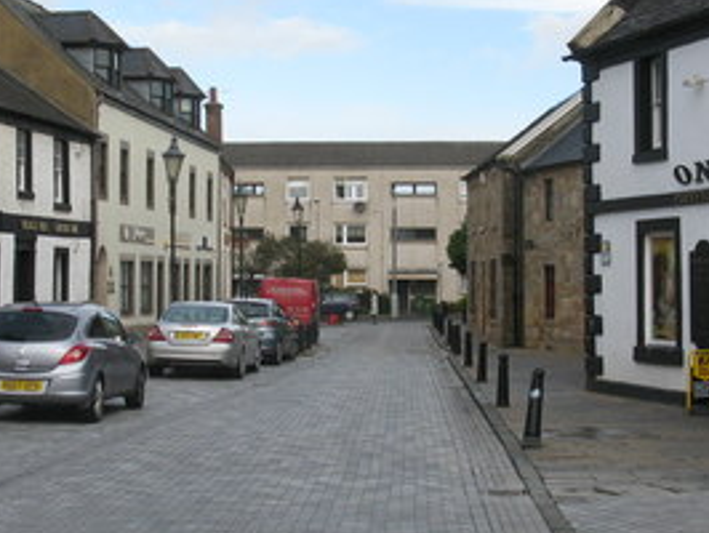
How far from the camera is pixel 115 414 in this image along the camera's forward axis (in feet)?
71.2

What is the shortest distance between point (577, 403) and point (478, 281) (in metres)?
31.2

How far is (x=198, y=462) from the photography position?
51.5ft

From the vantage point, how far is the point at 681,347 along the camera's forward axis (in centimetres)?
2298

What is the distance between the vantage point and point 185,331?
30217mm

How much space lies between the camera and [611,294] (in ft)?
82.9

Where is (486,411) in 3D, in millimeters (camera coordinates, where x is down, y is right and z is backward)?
(2216, 2004, -22258)

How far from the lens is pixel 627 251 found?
967 inches

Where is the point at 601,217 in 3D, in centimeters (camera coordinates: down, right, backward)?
(-86, 431, -2568)

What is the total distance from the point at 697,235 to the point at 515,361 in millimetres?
16444

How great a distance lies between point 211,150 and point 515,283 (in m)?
19.6

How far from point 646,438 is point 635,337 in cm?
633

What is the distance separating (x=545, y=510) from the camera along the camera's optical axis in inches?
492

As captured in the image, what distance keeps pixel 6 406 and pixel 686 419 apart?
990 centimetres

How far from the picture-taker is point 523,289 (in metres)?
46.5

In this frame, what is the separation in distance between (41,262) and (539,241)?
589 inches

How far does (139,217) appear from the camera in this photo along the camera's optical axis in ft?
165

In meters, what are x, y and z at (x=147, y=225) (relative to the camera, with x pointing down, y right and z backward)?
(-1.46, -7.30, -51.21)
